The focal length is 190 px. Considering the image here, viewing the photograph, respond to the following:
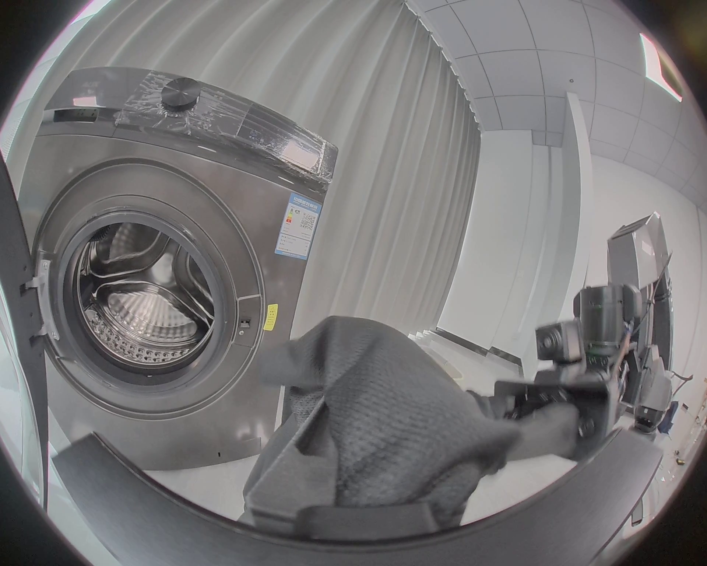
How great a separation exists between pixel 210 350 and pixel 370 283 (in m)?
0.970

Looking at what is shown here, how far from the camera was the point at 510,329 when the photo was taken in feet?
5.968

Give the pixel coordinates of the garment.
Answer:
(391,420)

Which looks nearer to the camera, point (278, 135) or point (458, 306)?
point (278, 135)

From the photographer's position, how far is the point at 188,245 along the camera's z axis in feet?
0.741

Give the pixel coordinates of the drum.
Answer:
(140, 301)

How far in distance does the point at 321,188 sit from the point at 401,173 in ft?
3.142

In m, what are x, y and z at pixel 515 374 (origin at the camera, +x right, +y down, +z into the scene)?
(1.717, 0.963, 1.509)

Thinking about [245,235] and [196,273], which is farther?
[196,273]

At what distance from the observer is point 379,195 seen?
100.6 centimetres

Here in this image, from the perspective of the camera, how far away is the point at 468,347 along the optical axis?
2.011m

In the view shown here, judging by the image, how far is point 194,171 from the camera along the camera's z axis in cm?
19.7

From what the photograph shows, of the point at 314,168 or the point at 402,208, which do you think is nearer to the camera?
the point at 314,168

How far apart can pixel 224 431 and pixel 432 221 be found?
5.655 feet

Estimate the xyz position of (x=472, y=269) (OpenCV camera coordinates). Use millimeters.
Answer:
(1454, -162, 2089)

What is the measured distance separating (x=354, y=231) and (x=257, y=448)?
961 mm

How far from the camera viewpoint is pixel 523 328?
1.724 metres

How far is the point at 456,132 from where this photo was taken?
1.418m

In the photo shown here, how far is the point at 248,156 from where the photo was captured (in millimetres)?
234
